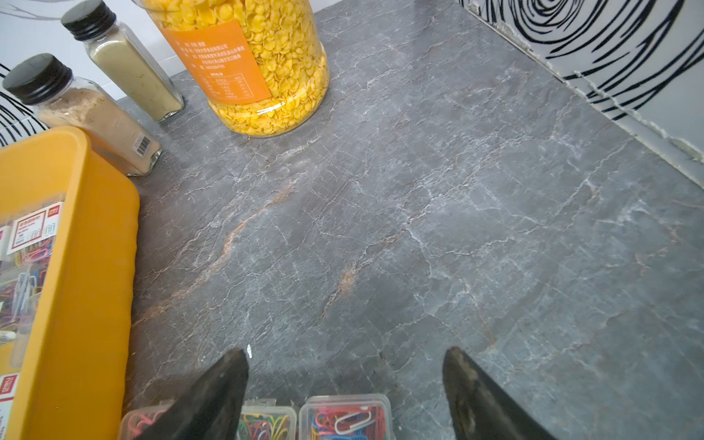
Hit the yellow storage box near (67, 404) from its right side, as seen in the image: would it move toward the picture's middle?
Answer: no
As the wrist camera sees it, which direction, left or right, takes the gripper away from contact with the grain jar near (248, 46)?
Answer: right
